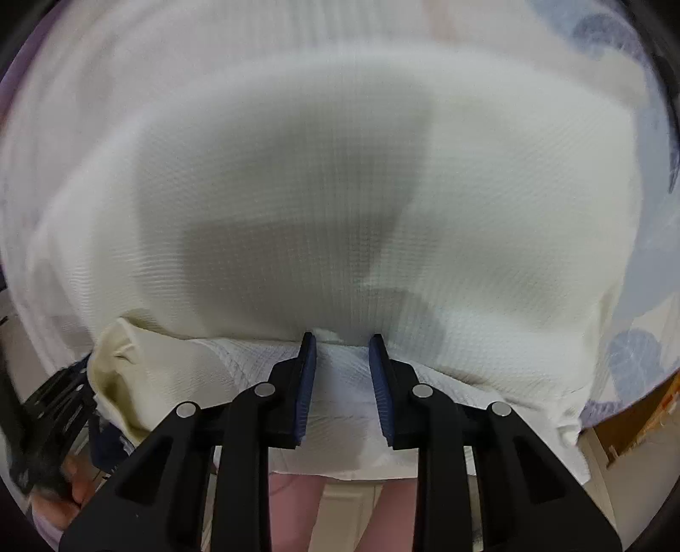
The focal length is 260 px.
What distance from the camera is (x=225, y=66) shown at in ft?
0.308
